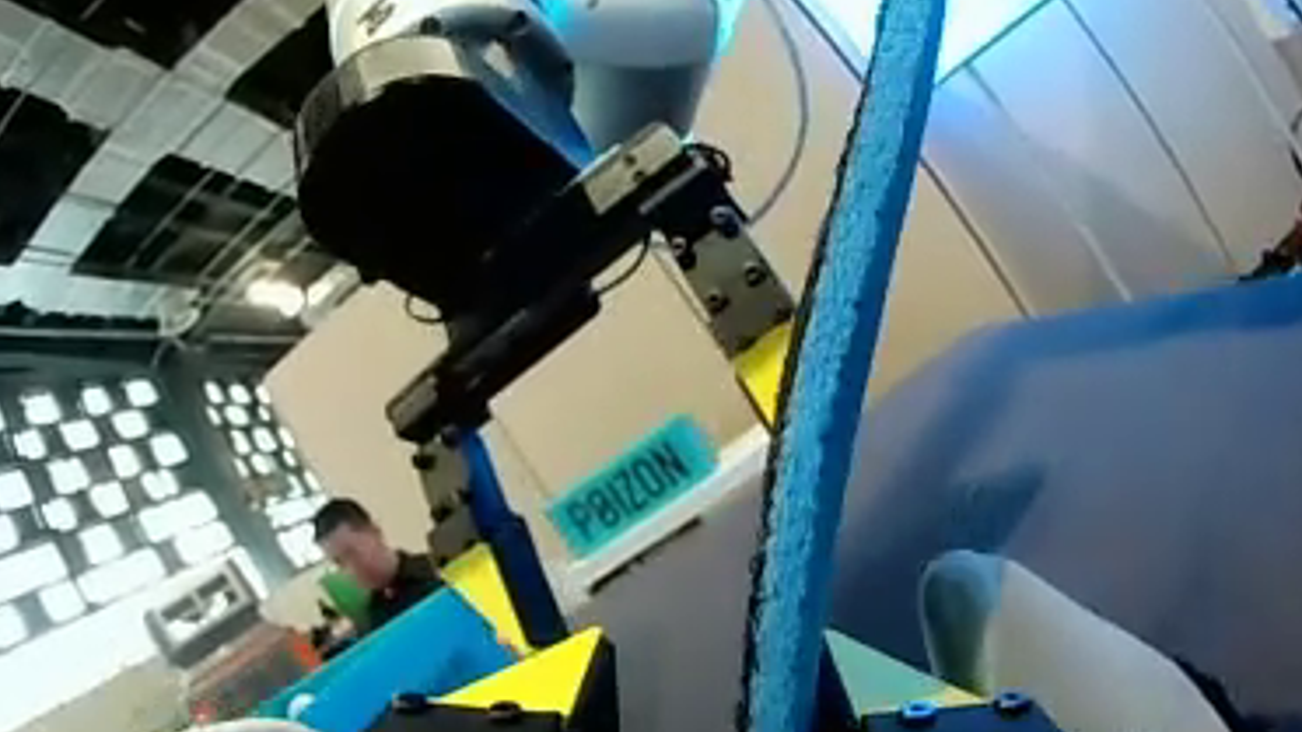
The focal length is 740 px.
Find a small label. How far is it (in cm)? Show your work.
Location: (670, 460)
Opposite edges: (562, 531), (710, 437)
Apparent size = √((710 - 562)² + (531 - 437)²) = 175 px
Real size ≈ 43.1 cm
Distance = focal length × real size / apparent size = 740 × 43.1 / 175 = 182.3 cm
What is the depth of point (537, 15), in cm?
26.7
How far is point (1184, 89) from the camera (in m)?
2.07
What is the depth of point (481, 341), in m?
0.23
